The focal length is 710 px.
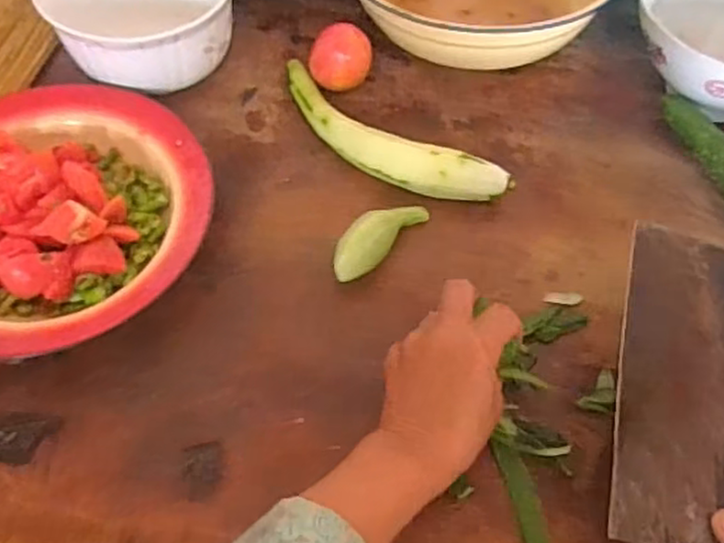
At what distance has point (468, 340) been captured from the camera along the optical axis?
1.336 ft

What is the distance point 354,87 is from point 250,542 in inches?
15.55

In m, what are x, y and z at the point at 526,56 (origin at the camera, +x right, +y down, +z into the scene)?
(0.146, -0.188, 0.629)

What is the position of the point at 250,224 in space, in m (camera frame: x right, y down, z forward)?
(-0.084, -0.035, 0.549)

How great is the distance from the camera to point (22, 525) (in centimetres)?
43.7

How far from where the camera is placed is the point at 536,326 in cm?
49.4

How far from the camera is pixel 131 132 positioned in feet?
1.884

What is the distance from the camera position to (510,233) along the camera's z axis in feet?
1.773

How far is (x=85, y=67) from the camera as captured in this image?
1.888ft

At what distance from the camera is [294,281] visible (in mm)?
520

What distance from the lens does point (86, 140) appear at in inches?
22.66

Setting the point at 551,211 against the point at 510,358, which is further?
the point at 551,211

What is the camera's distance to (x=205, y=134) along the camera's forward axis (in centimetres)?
59.5

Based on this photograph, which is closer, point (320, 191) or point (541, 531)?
point (541, 531)

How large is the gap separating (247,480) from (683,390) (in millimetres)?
272

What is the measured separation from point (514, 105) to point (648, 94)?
120mm

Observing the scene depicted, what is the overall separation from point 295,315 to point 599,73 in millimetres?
358

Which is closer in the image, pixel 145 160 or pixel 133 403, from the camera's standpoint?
pixel 133 403

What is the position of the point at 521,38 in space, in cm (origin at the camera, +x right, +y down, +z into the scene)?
(14.0, -20.2, 62.1)

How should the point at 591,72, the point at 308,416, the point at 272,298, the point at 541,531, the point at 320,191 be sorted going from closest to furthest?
the point at 541,531, the point at 308,416, the point at 272,298, the point at 320,191, the point at 591,72

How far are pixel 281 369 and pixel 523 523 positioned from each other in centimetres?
18.6

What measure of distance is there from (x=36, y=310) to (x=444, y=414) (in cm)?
30.2

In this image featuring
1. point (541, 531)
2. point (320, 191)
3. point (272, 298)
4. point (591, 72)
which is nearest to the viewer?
point (541, 531)
